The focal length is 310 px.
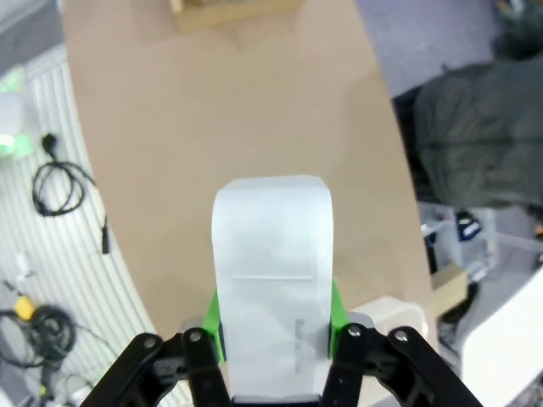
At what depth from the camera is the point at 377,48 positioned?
151.0 cm

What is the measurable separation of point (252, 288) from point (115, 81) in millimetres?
545

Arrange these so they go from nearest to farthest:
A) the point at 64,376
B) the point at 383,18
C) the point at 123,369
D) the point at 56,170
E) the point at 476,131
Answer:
the point at 123,369, the point at 476,131, the point at 56,170, the point at 64,376, the point at 383,18

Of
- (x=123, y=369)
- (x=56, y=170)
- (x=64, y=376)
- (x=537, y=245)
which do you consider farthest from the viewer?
(x=537, y=245)

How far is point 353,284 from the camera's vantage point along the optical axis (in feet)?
2.007

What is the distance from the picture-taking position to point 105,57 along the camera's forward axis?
48.1cm

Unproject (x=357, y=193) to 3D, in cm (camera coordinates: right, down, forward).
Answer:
(16.7, -3.2, 59.1)

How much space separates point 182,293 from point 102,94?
408 mm

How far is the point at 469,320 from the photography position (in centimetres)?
183.5

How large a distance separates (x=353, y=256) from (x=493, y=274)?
1.960 metres

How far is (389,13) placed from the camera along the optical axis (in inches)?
58.97

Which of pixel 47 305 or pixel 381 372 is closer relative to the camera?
pixel 381 372

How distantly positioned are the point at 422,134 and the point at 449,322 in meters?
1.579

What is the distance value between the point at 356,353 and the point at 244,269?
0.159 feet

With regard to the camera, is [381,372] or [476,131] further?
[476,131]

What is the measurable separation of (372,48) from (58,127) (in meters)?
0.730

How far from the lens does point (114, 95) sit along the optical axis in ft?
1.623

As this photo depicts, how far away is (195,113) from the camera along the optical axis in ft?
1.721

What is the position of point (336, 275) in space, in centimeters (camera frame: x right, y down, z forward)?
(12.9, 13.0, 60.4)

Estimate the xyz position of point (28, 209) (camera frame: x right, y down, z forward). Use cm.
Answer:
(-60.7, -0.3, 60.3)

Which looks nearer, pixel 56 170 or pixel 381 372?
pixel 381 372

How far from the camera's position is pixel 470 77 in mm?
531

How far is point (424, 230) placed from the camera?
4.955 ft
